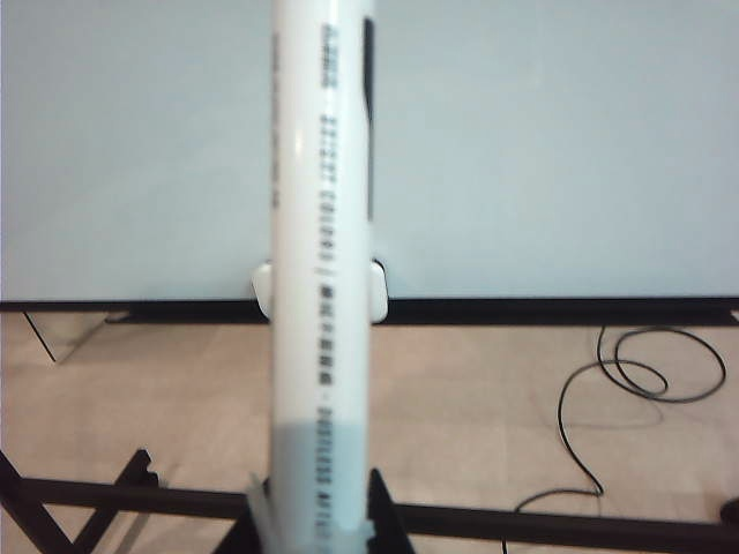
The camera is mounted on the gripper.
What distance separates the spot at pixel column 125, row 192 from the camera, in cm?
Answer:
roughly 51.0 cm
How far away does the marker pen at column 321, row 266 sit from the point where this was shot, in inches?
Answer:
roughly 2.9 in
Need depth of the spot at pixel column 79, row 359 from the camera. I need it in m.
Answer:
roughly 1.710 m
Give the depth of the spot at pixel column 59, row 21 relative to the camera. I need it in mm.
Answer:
roughly 429 mm
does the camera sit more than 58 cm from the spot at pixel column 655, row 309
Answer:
nope
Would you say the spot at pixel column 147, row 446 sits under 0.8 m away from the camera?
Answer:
nope
